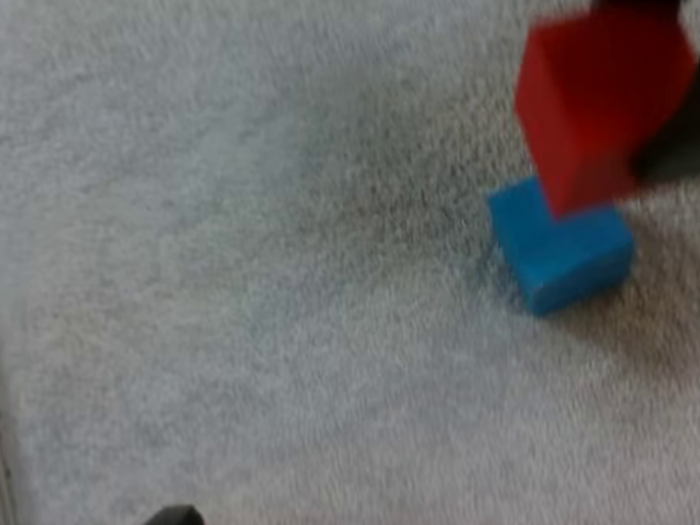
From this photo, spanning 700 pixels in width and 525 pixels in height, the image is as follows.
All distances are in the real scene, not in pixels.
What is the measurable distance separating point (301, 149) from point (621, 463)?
0.601 ft

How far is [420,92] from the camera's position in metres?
0.369

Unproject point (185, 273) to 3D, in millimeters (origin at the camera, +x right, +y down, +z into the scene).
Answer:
(-68, 5, 357)

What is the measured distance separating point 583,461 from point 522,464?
0.072 ft

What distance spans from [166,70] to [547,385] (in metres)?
0.219

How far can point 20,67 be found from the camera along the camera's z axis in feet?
1.329

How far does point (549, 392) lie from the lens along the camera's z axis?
0.313 m

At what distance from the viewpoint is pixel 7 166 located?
387 mm

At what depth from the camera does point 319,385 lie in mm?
330

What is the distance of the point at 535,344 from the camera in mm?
322

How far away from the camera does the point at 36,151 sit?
38.8cm

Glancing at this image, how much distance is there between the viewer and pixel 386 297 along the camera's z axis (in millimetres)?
340

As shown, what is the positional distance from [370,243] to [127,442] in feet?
0.404

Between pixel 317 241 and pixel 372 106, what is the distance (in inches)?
2.59

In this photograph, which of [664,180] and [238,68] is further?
[238,68]

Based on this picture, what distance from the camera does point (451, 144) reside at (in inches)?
14.09

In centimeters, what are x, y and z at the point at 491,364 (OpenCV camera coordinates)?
(5.4, 3.9, 32.2)

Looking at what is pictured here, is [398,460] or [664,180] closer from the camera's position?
[664,180]

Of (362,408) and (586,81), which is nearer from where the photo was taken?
(586,81)

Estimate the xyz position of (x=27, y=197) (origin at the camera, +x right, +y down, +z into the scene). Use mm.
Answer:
(-139, -28, 381)

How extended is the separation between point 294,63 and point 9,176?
0.440ft
